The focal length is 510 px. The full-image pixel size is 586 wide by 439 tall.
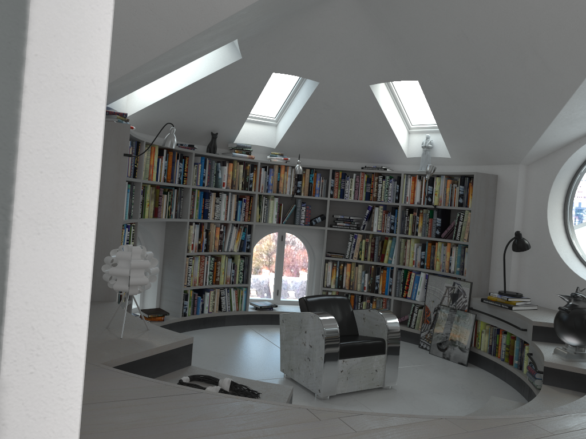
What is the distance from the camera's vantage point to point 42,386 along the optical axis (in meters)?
1.07

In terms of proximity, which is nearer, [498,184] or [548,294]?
[548,294]

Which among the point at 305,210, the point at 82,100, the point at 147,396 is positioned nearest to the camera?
the point at 82,100

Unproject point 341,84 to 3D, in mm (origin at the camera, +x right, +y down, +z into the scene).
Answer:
(539, -1333, 5656)

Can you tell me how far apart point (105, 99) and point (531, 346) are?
4.39 meters

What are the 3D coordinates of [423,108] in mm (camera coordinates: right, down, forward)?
(5075, -3730, 19689)

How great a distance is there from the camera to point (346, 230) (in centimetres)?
644

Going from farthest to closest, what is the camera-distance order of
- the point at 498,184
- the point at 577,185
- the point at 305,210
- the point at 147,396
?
the point at 577,185
the point at 305,210
the point at 498,184
the point at 147,396

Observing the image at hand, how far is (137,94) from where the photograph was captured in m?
4.88

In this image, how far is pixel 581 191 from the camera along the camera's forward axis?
105ft

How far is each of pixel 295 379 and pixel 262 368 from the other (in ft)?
1.49

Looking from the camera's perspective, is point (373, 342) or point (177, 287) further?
point (177, 287)

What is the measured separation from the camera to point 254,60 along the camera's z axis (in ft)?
16.6

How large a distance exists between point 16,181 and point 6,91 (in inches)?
7.1

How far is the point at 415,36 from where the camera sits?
4.69 metres

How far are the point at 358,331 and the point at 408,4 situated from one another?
296 cm

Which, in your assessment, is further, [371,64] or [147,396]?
[371,64]

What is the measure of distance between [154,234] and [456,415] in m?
3.58

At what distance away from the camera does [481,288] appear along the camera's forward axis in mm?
5637

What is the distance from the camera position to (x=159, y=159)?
5.25 m

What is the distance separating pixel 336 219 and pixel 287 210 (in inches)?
26.0

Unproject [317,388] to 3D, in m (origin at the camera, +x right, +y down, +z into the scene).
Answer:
(0.19, 1.48, 4.06)

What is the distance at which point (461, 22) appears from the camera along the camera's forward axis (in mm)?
4218
